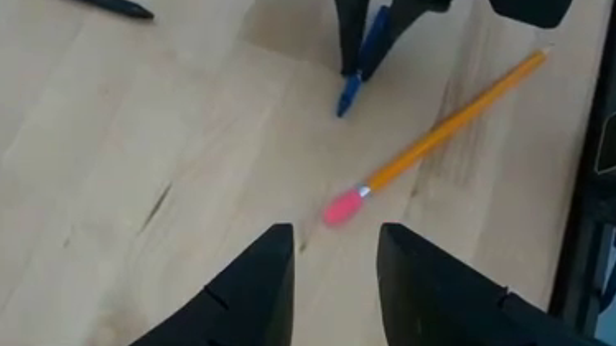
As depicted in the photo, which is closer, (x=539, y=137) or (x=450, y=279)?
(x=450, y=279)

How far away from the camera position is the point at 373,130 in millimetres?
340

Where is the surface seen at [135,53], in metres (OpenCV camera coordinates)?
(-0.112, -0.077, 0.339)

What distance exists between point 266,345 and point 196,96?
282mm

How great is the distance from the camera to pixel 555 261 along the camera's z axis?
327 mm

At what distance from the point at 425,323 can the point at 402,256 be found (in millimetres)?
13

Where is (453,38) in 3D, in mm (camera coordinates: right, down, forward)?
(100, -93, 369)

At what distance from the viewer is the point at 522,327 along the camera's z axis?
0.067m

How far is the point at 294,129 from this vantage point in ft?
1.097

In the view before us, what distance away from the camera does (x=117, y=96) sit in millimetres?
329

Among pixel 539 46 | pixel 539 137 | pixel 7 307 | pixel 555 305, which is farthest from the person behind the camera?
pixel 539 46

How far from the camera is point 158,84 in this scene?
33.4 centimetres

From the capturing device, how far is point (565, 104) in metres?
0.363

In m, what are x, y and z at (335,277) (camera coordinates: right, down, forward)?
(0.015, 0.060, 0.308)

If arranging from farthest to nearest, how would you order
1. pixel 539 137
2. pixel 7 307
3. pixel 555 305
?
pixel 539 137 > pixel 555 305 > pixel 7 307

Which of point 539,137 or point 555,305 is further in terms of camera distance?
point 539,137

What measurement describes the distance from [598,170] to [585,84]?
74mm

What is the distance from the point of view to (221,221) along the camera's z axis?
0.311m

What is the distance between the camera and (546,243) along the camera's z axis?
33.0 cm

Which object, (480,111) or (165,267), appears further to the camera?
(480,111)

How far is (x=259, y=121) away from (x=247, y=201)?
5.3cm

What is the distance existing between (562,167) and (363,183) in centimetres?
13.2

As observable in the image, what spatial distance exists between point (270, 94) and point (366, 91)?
0.062 meters
